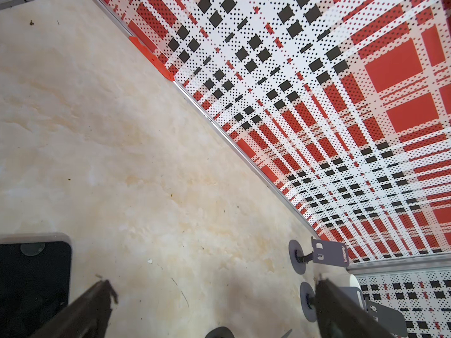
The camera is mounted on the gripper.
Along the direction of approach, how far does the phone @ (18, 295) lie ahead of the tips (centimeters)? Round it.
7 centimeters
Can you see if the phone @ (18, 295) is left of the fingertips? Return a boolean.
true
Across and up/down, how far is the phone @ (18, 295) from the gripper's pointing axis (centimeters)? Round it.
left by 17 centimeters, then down by 9 centimeters
